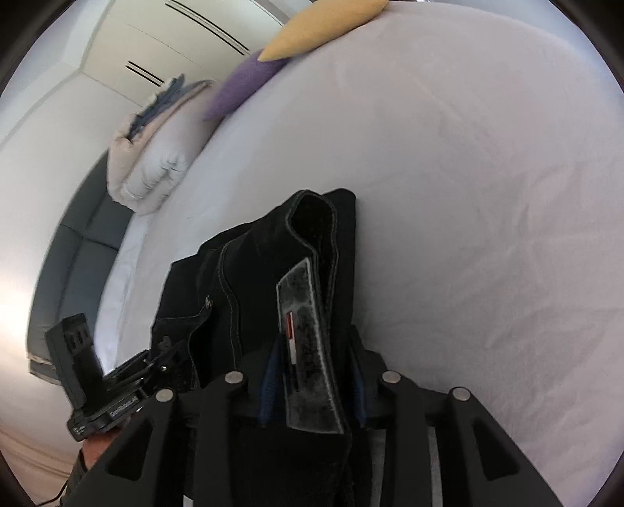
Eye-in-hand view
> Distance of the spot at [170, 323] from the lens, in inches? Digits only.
8.0
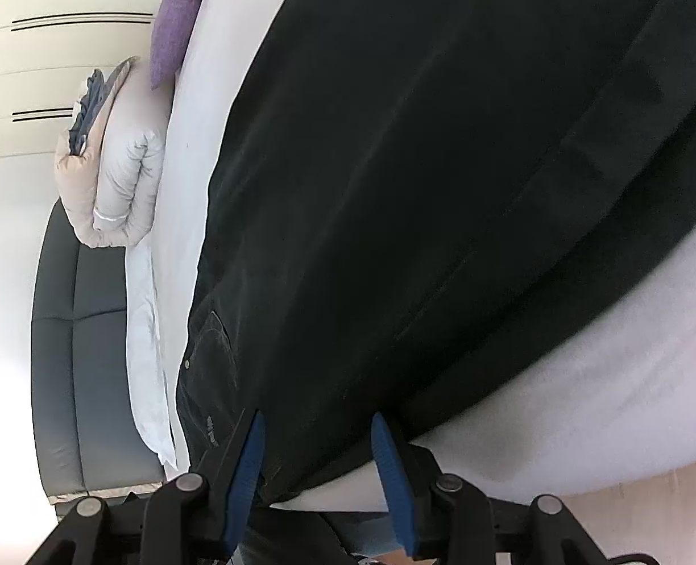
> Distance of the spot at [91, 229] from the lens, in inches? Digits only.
42.6
